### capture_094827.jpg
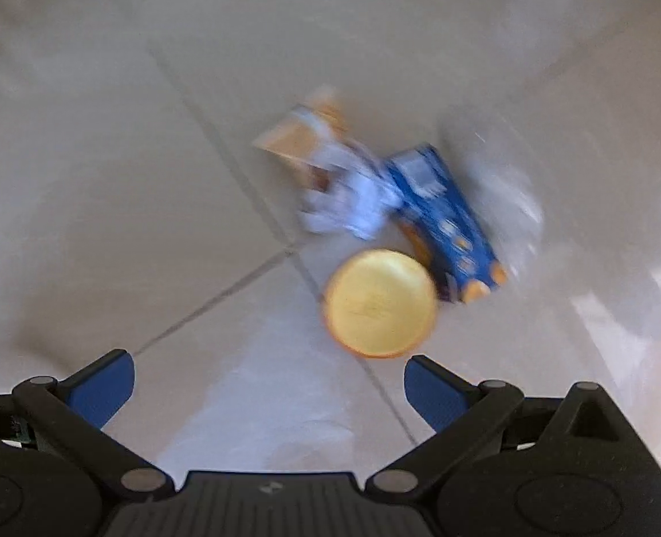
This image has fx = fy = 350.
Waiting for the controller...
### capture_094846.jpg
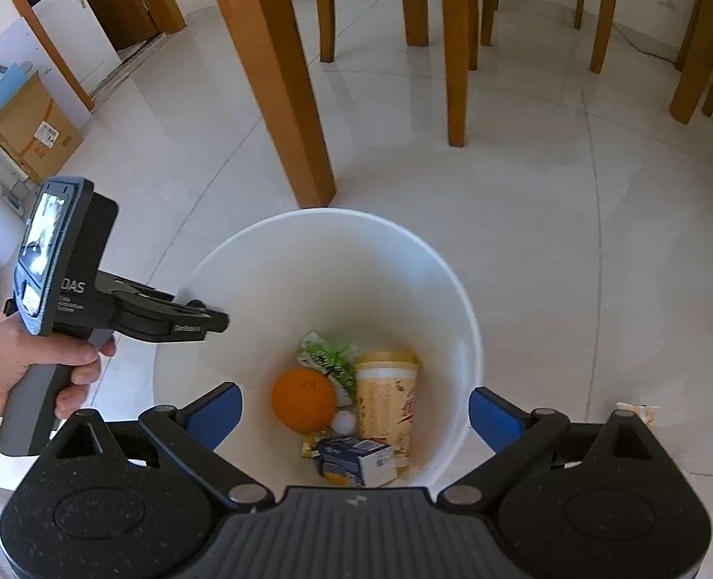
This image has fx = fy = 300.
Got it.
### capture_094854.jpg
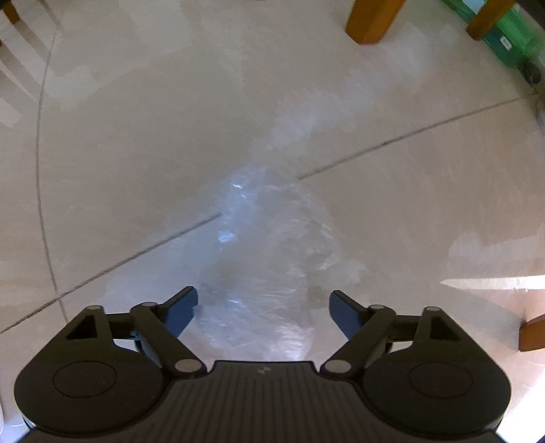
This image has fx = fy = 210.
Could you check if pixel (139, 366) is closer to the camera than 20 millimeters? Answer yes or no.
no

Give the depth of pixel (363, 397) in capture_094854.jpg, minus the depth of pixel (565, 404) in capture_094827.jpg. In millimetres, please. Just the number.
-38

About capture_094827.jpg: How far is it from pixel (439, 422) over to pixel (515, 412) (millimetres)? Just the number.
30

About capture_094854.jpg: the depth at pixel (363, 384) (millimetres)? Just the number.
45

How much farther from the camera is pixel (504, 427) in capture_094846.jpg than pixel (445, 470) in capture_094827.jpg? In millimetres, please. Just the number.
33

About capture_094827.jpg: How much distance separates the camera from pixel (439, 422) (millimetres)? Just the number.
105

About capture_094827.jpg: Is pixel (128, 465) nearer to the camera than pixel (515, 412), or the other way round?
pixel (128, 465)

